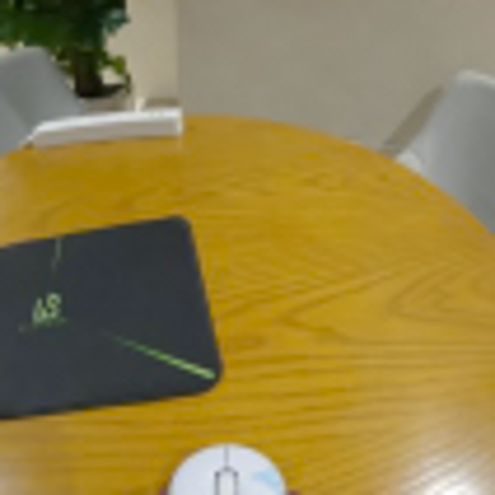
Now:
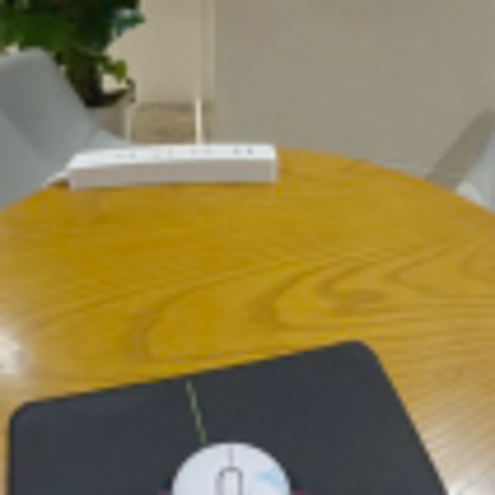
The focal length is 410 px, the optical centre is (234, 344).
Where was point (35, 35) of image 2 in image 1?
[38, 33]
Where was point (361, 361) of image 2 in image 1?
[177, 226]
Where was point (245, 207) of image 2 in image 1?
[147, 151]
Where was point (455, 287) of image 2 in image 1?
[291, 191]
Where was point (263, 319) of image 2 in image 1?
[124, 208]
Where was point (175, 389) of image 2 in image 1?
[52, 242]
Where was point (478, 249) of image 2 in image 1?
[336, 171]
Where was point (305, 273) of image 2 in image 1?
[167, 184]
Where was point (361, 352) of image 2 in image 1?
[180, 222]
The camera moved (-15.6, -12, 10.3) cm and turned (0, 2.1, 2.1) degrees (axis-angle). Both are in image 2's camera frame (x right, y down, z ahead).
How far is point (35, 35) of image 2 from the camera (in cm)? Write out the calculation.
Match in image 1: (38, 33)
Lens distortion: too large to triangulate
Estimated depth ≈ 86.5 cm
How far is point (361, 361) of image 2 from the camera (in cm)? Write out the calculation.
Match in image 1: (177, 226)
Lens distortion: too large to triangulate
Estimated depth ≈ 26.5 cm
